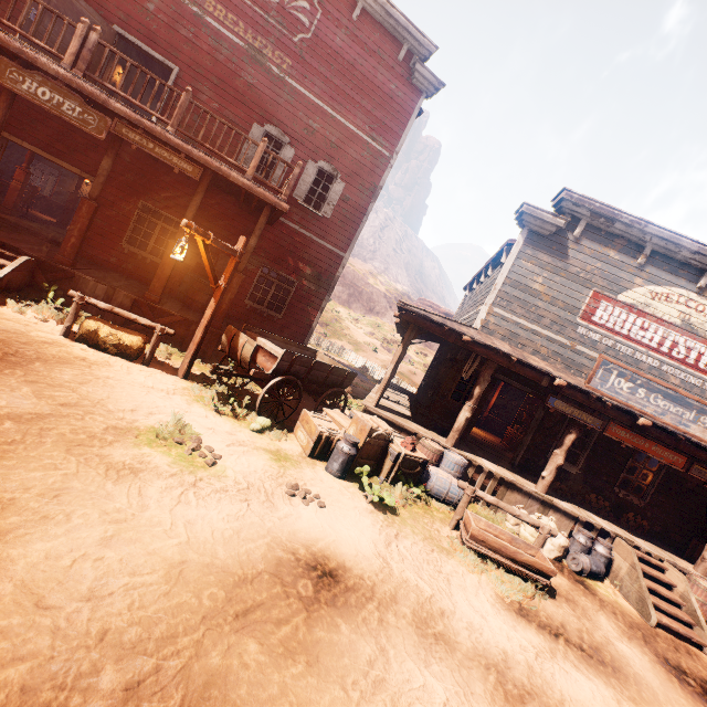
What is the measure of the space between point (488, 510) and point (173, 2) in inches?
650

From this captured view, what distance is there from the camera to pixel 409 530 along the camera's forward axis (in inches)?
233

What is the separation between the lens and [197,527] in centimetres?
379

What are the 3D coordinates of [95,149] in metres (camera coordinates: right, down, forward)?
(-7.52, -5.95, 10.31)

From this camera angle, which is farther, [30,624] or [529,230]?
[529,230]

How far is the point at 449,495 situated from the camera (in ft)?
25.1

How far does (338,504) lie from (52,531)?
3.64m

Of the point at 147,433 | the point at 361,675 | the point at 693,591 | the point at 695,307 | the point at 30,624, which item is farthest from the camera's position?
the point at 695,307

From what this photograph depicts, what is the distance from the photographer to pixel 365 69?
481 inches

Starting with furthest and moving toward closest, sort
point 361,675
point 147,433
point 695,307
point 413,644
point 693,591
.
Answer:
point 695,307 → point 693,591 → point 147,433 → point 413,644 → point 361,675

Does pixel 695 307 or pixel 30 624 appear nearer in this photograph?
pixel 30 624

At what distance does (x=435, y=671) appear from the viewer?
3.45 meters

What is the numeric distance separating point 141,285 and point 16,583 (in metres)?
10.1

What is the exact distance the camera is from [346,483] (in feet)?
21.7

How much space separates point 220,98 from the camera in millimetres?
11031

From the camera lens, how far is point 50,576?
2.61 meters

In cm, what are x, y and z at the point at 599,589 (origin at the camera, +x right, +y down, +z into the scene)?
(517, 496, 743)

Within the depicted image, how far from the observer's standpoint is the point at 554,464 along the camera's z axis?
345 inches

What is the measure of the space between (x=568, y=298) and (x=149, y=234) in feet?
72.9

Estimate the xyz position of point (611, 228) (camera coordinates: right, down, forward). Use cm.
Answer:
(743, -361, 1019)

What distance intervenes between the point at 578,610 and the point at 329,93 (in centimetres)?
1525

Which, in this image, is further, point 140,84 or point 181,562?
point 140,84

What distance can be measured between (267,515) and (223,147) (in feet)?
37.6
